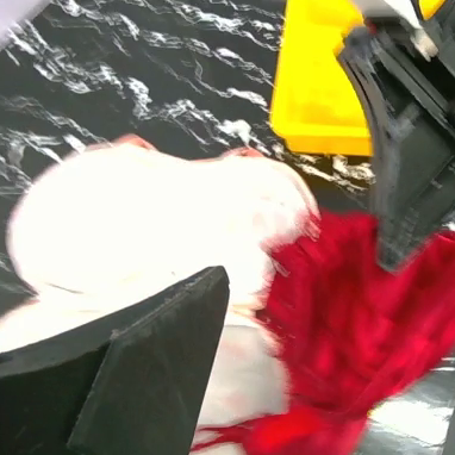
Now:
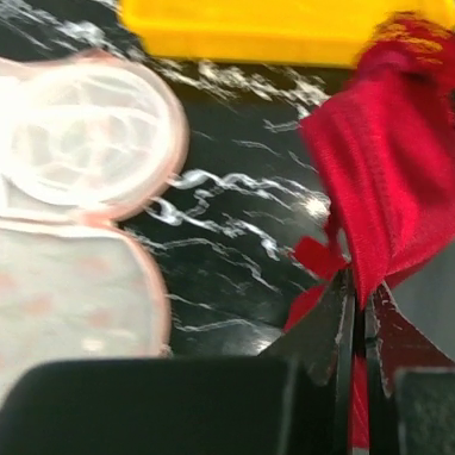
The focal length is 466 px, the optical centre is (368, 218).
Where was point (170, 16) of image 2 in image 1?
[310, 112]
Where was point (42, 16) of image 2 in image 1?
[205, 115]
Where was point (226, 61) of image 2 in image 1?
[359, 157]
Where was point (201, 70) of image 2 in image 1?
[335, 166]
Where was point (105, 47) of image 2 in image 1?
[253, 143]
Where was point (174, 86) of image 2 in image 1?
[309, 179]
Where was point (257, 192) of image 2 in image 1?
hidden
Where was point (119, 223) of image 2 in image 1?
[256, 311]
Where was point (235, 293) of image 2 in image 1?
hidden
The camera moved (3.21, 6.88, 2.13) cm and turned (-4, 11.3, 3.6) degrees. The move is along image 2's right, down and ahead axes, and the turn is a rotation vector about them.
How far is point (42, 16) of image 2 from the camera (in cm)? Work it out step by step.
Same point in image 1: (205, 115)
Lens distortion: too large to triangulate
Estimated depth: about 50.5 cm
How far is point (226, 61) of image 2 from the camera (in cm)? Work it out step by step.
Same point in image 1: (359, 157)
Lens distortion: small
With the camera's turn undone = (359, 157) rotated by (4, -11.3, -3.6) degrees = (260, 125)
Shift in y = 125 - 61 = 64 px
Pixels from centre = 125 - 218 = -93 px
Depth = (focal length * move down - pixels from centre * move ahead) / shift = (466 * 6.88 - (-93) * 2.13) / 64 = (3206.08 - (-198.09)) / 64 = 3404.17 / 64 = 53.2 cm
